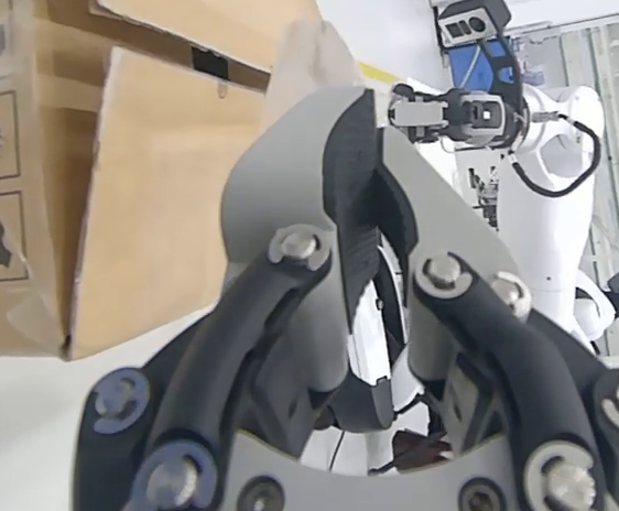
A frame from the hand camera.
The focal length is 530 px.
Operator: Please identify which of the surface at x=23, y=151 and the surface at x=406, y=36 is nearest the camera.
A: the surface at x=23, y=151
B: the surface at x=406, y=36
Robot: A
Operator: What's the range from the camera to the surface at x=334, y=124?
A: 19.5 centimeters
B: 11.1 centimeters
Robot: B
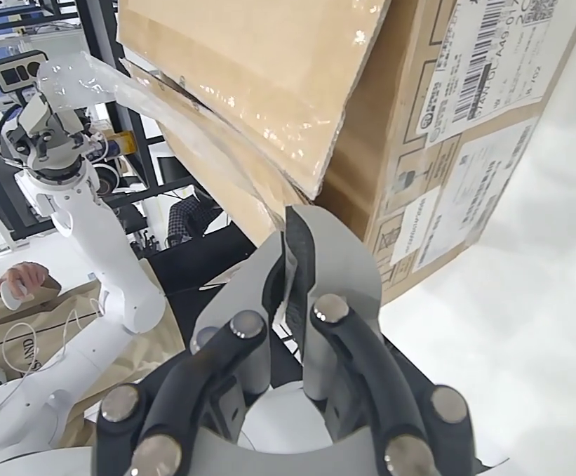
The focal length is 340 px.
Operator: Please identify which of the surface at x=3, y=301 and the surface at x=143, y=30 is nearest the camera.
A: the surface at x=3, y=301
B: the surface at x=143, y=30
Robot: B
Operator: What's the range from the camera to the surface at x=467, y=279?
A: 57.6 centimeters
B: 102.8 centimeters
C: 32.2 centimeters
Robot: C
